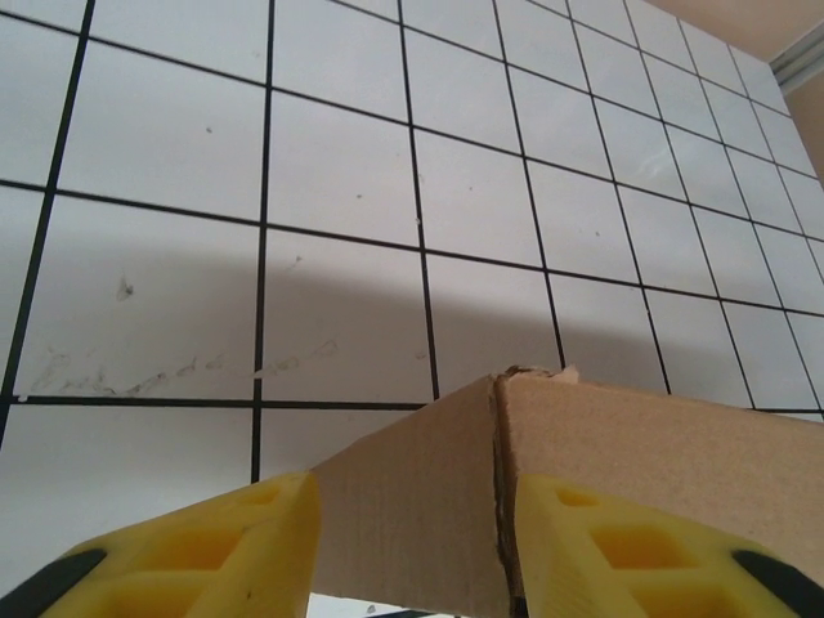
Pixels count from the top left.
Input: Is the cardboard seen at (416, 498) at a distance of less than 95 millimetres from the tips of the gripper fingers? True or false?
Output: True.
